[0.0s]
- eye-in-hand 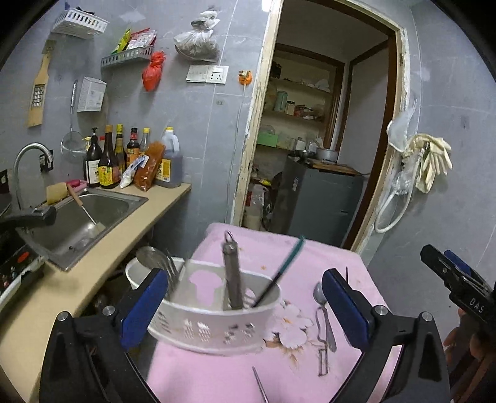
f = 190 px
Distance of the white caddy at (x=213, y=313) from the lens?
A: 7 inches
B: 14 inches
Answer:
A
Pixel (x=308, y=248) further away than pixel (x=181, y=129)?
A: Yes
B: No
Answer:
B
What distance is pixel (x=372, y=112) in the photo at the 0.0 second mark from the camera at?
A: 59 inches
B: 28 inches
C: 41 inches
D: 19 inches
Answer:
C
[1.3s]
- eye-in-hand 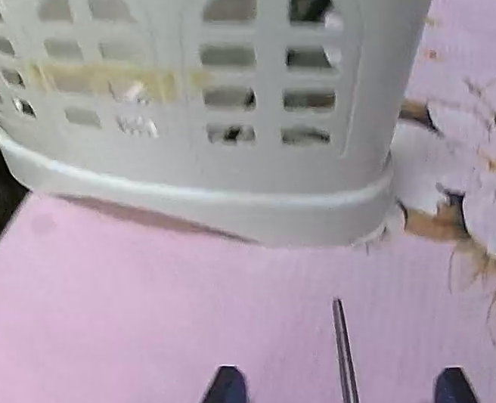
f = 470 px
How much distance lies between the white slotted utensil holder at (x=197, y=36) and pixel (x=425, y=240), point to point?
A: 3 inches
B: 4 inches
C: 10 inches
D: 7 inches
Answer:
B
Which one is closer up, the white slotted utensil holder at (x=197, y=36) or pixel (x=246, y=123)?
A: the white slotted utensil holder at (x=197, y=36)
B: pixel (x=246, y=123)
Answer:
A
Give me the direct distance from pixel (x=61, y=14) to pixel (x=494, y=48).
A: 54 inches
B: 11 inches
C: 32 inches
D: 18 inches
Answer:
B
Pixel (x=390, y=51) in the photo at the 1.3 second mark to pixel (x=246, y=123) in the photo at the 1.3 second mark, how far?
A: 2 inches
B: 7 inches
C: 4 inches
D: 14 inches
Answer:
A
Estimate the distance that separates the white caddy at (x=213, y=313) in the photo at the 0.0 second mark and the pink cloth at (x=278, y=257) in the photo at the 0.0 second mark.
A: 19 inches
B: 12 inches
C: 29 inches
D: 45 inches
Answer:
B
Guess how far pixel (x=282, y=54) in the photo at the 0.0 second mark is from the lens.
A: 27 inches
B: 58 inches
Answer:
B
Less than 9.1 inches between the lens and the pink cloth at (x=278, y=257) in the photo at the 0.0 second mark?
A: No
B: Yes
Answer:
A
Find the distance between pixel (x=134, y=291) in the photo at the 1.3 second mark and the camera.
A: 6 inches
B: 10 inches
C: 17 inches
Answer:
A
